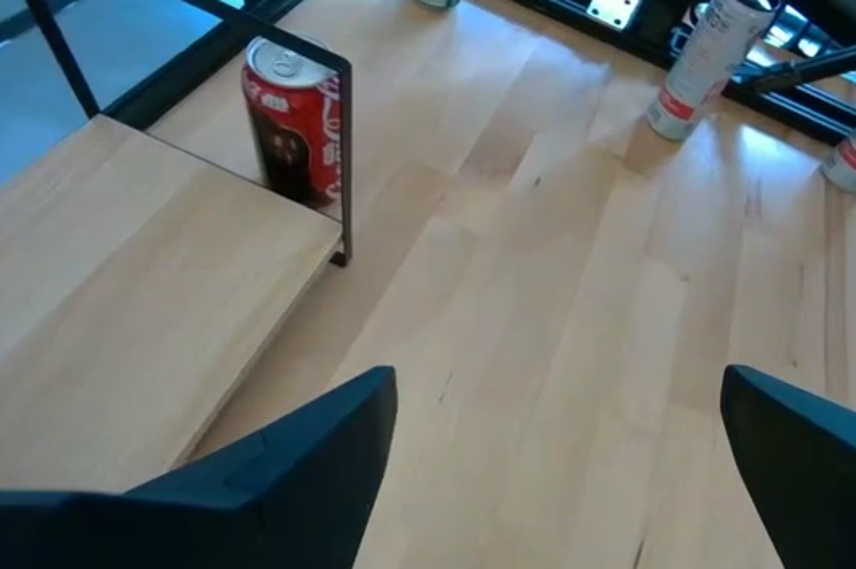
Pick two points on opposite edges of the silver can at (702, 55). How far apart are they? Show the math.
True size ≈ 5.2 cm
Edge pixels: (686, 44), (730, 75)
Size in the image = sqrt((730 - 686)^2 + (75 - 44)^2) = 54 px
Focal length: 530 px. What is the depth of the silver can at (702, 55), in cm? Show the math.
Distance = focal length * true size / size in the image = 530 * 5.2 / 54 = 51.0 cm
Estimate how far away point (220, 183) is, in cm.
36.6
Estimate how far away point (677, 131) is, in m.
0.573
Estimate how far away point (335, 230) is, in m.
0.370
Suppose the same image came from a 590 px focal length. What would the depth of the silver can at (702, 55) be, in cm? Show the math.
Distance = focal length * true size / size in the image = 590 * 5.2 / 54 = 56.8 cm
